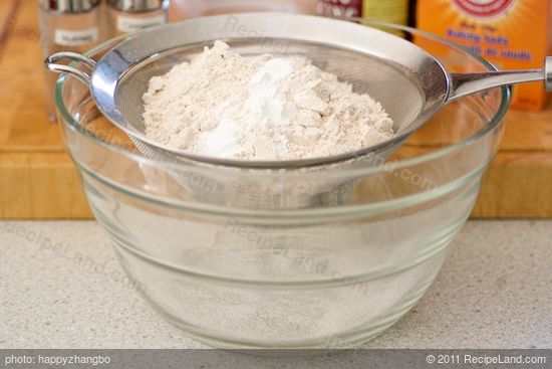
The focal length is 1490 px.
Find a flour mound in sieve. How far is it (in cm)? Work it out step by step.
Position in the image: (259, 108)
Edge pixels: (143, 98), (391, 122)
Size in pixels = √((391 − 143)² + (122 − 98)²) = 249 px
Physical size ≈ 14.8 cm
Depth = focal length × physical size / size in pixels = 1490 × 14.8 / 249 = 88.6 cm
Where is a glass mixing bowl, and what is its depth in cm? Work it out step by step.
Position in the image: (276, 236)
Edge pixels: (111, 236), (473, 204)
Size in pixels = √((473 − 111)² + (236 − 204)²) = 363 px
Physical size ≈ 20.3 cm
Depth = focal length × physical size / size in pixels = 1490 × 20.3 / 363 = 83.3 cm
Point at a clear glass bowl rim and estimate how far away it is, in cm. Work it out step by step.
Position in the image: (327, 175)
Edge pixels: (62, 123), (504, 115)
Size in pixels = √((504 − 62)² + (123 − 115)²) = 442 px
Physical size ≈ 24.0 cm
Depth = focal length × physical size / size in pixels = 1490 × 24.0 / 442 = 80.9 cm
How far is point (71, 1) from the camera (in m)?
1.042
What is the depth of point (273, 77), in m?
0.885
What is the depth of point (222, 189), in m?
0.803
